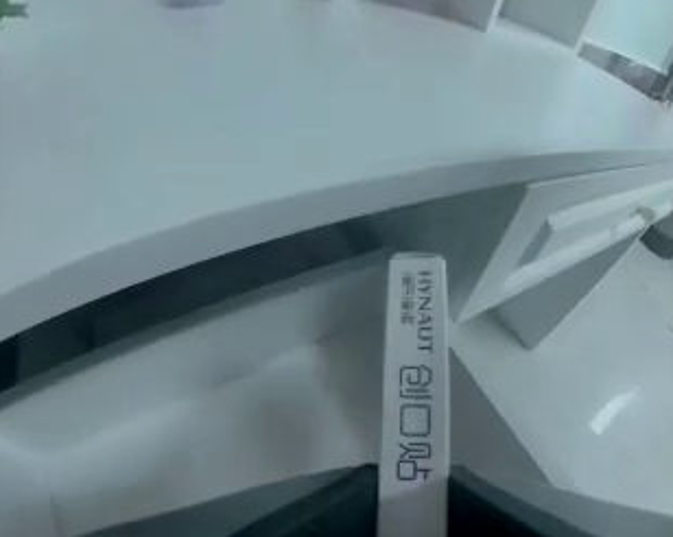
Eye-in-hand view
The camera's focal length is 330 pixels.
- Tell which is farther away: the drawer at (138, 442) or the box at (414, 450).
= drawer
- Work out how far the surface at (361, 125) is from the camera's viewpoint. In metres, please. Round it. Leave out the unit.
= 0.14
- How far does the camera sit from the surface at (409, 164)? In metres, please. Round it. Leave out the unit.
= 0.12
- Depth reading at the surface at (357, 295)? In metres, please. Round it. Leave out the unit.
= 0.26
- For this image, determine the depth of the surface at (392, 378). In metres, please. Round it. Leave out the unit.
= 0.10
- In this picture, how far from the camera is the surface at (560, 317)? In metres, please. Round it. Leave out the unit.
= 0.76
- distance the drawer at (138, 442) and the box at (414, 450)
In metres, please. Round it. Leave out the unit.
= 0.24
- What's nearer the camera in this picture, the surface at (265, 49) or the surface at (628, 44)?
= surface at (265, 49)
